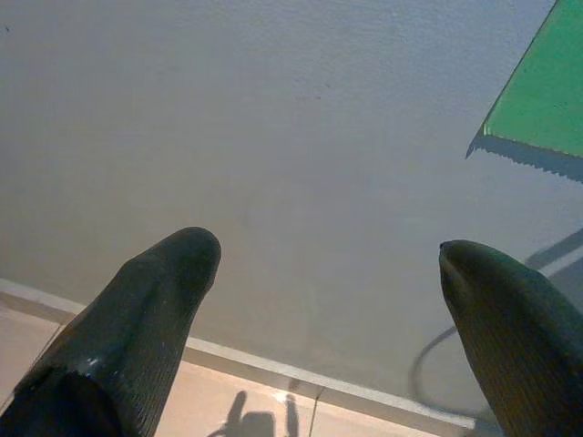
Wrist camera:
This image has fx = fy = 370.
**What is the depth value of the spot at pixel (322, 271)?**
Roughly 0.440 m

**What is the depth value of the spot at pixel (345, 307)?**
Roughly 0.488 m

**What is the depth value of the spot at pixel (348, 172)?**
Roughly 0.320 m

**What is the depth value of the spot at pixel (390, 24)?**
Roughly 0.226 m

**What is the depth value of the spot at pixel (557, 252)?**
Roughly 0.328 m

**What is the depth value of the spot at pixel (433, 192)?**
Roughly 0.314 m

